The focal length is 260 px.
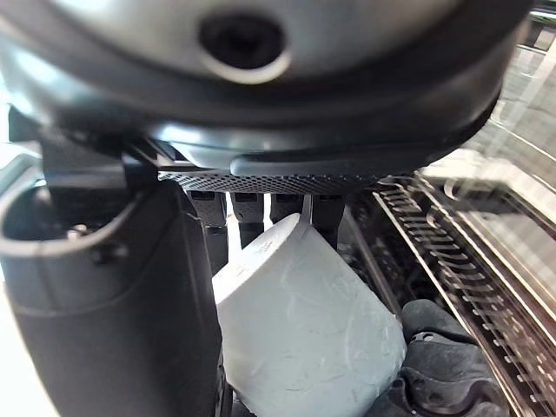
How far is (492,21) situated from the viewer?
0.043 meters

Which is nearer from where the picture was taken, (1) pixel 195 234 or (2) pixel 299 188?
(1) pixel 195 234

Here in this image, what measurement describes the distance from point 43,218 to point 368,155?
6.7 cm

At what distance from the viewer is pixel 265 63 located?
4.6cm

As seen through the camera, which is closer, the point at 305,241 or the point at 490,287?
the point at 305,241

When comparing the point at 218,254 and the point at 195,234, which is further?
the point at 218,254

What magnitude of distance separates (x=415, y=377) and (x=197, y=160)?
0.327 ft

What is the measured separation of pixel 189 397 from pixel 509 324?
0.451 m

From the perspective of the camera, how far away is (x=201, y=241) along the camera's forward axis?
6.9 cm

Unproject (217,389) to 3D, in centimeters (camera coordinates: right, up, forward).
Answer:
(-1.7, -5.0, 7.7)

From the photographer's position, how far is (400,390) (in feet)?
0.288

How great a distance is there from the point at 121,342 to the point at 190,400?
0.089 feet

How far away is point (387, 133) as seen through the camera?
5.6 centimetres

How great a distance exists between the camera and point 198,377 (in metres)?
0.068

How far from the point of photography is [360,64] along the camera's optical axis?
0.046 metres

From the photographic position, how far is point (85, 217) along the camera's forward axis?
0.050 metres

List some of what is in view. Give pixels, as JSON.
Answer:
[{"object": "cup", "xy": [304, 334]}]

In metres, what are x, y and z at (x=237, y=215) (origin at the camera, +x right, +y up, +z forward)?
(-0.021, 0.001, 0.135)
